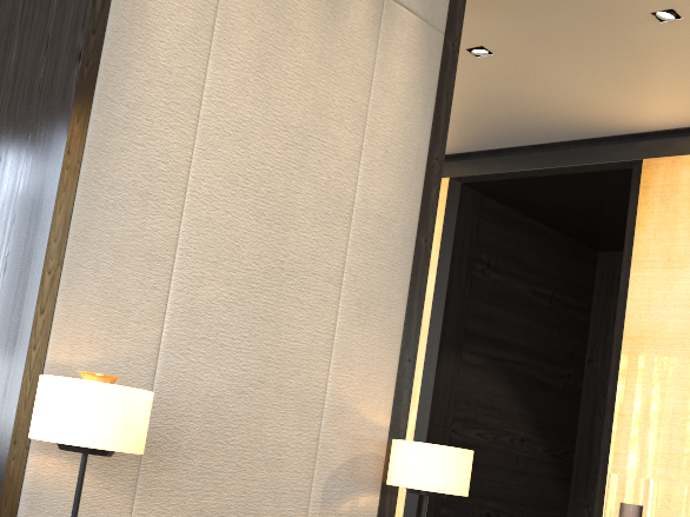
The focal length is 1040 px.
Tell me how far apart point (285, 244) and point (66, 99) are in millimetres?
1166

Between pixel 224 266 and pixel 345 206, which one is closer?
pixel 224 266

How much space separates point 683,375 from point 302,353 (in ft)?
16.4

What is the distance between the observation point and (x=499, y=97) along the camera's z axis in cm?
892

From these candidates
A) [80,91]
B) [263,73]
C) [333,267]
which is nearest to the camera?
[80,91]

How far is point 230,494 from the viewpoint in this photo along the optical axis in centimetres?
423

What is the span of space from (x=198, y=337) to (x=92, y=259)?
0.58 m

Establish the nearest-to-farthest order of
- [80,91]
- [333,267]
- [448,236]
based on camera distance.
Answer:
[80,91], [333,267], [448,236]

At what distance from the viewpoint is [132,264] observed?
12.8ft

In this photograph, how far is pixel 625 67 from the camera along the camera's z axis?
7.96 meters

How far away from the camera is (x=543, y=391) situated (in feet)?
38.6

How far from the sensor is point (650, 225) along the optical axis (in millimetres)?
9074

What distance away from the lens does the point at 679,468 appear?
8357 mm

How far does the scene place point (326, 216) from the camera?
4.70m

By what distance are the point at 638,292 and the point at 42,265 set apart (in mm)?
6471

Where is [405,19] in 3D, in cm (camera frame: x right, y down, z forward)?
(29, -115, 514)

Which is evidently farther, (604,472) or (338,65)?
(604,472)

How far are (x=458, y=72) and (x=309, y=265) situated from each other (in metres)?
4.34

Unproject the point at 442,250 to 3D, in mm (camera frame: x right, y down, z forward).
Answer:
(979, -79, 10556)

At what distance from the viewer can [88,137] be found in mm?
3788

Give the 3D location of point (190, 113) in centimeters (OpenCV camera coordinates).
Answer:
(-61, -57, 413)

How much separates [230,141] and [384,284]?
113cm
